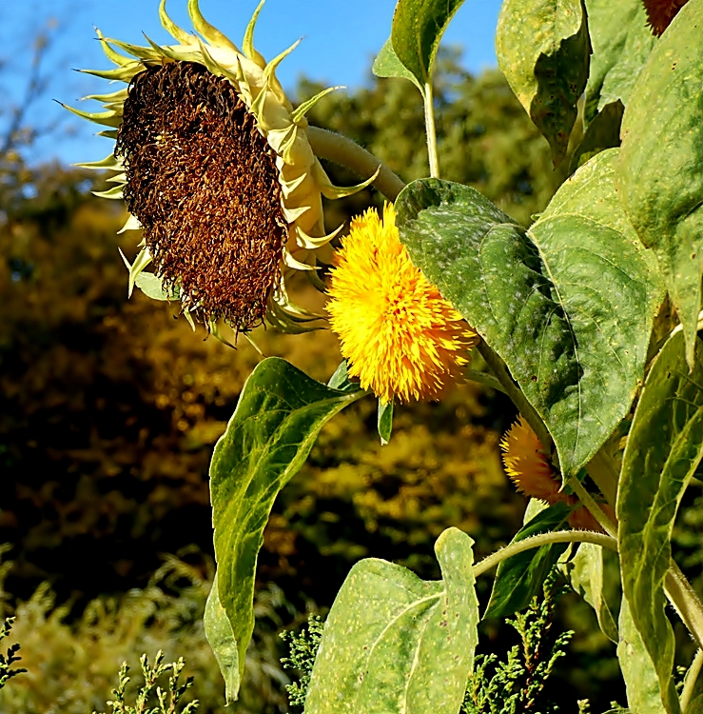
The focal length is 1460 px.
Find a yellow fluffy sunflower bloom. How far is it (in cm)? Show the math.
Pixel: (394, 316)
Edges: (352, 221), (430, 398)
Size in the image = sqrt((430 - 352)**2 + (398 - 221)**2) = 193 px
Physical size ~ 9.3 cm
Depth = focal length * physical size / size in the image = 1460 * 9.3 / 193 = 70.4 cm
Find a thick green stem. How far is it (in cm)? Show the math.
Pixel: (544, 542)
Edges: (474, 566), (613, 538)
Size in the image = sqrt((613 - 474)**2 + (566 - 538)**2) = 142 px
Physical size ~ 7.3 cm
Depth = focal length * physical size / size in the image = 1460 * 7.3 / 142 = 75.1 cm
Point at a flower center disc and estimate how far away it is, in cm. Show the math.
Pixel: (203, 191)
Edges: (165, 64), (246, 328)
Size in the image = sqrt((246 - 165)**2 + (328 - 64)**2) = 276 px
Physical size ~ 14.1 cm
Depth = focal length * physical size / size in the image = 1460 * 14.1 / 276 = 74.6 cm
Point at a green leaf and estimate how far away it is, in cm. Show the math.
Pixel: (262, 474)
Edges: (233, 694), (290, 366)
Size in the image = sqrt((290 - 233)**2 + (694 - 366)**2) = 333 px
Physical size ~ 17.1 cm
Depth = focal length * physical size / size in the image = 1460 * 17.1 / 333 = 75.0 cm
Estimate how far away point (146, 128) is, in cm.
76.0
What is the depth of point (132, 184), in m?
0.783
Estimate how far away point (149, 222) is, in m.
0.774
